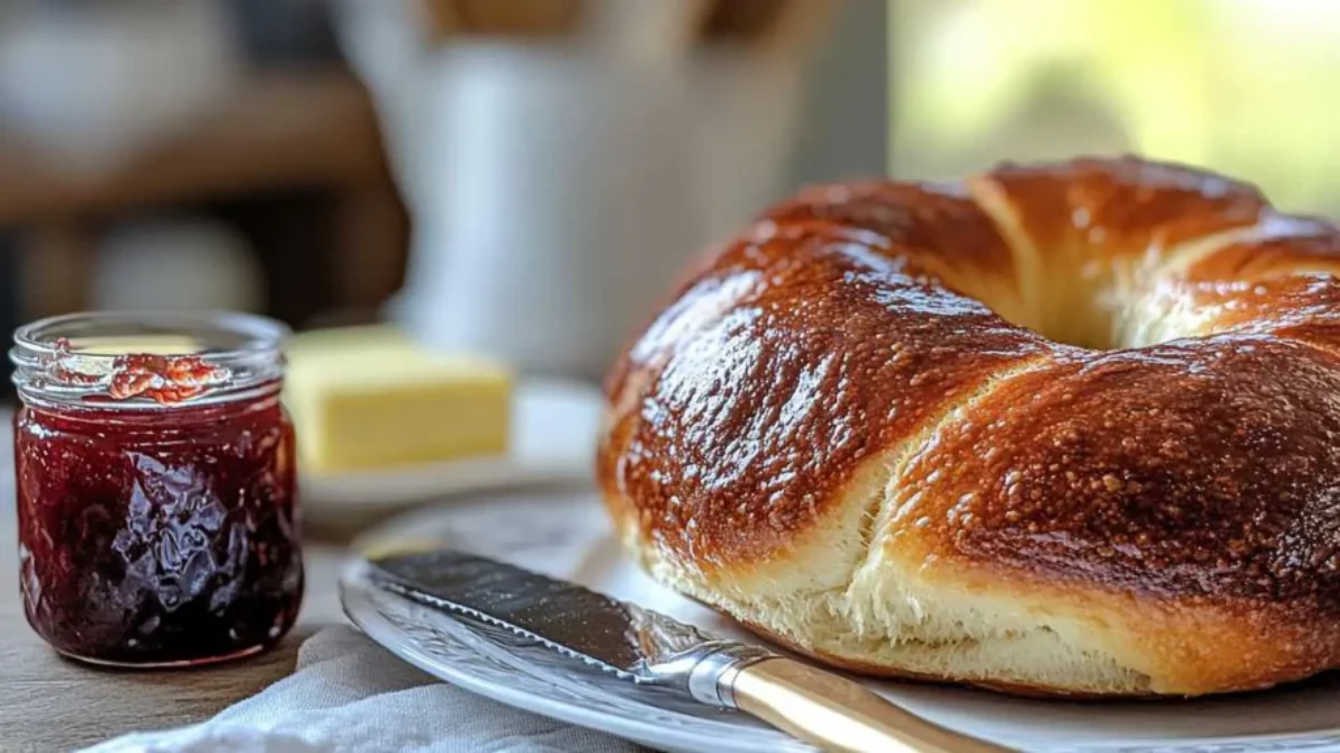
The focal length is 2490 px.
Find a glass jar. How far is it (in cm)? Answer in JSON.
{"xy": [155, 485], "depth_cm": 54.4}
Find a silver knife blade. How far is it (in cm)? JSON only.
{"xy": [552, 613], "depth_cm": 54.3}
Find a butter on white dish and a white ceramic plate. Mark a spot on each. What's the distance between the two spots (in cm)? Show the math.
Butter on white dish: at (391, 401), depth ≈ 75.0 cm
White ceramic plate: at (526, 462), depth ≈ 75.5 cm
Difference in the image plane ≈ 4.4 cm
Depth difference = 75.5 - 75.0 = 0.5 cm
Distance = sqrt(difference in the image plane^2 + depth difference^2) = sqrt(4.4^2 + 0.5^2) = 4.4 cm
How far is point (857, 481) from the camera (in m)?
0.51
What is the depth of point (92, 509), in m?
0.54
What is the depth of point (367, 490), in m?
0.71
